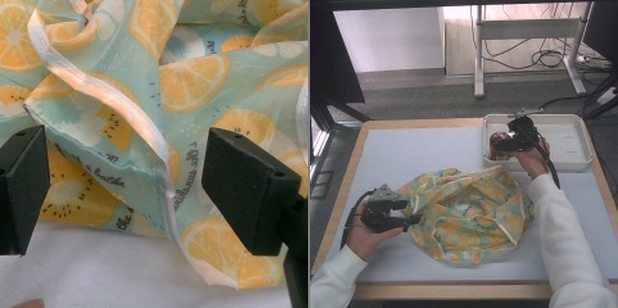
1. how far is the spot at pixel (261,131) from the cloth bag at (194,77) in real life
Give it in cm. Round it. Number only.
4
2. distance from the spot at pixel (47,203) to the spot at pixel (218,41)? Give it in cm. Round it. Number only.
18
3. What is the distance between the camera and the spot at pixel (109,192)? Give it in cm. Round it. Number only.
13
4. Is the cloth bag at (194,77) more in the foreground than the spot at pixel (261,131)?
Nope
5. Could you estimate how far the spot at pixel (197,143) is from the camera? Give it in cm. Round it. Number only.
13
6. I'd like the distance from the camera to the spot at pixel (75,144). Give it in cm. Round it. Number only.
11
